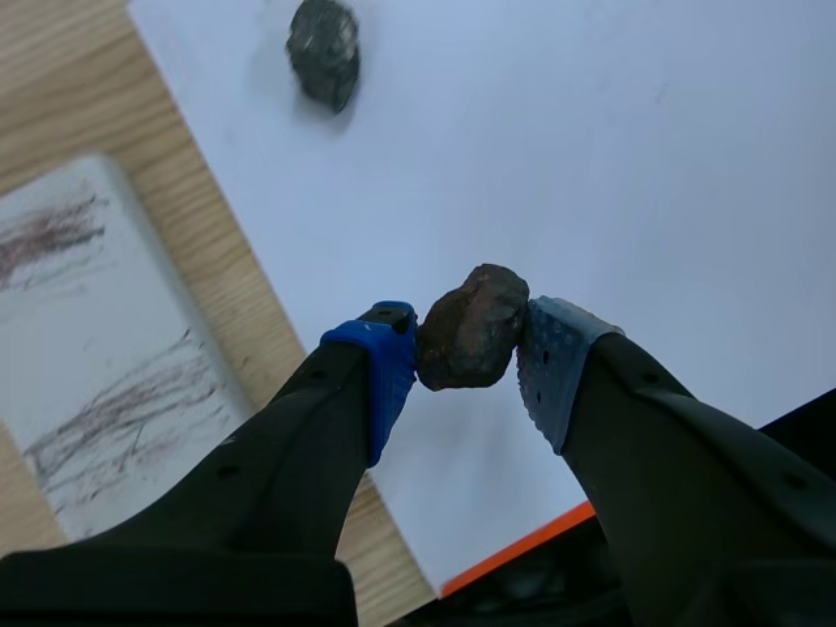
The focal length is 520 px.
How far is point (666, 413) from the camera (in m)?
0.088
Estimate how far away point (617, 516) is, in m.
0.105
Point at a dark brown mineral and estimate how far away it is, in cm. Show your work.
Position in the image: (468, 333)
Edges: (441, 389), (503, 266)
Size in the image = sqrt((503 - 441)**2 + (389 - 266)**2) = 138 px
Physical size ~ 3.6 cm
Depth = focal length * physical size / size in the image = 520 * 3.6 / 138 = 13.6 cm
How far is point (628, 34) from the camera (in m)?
0.157
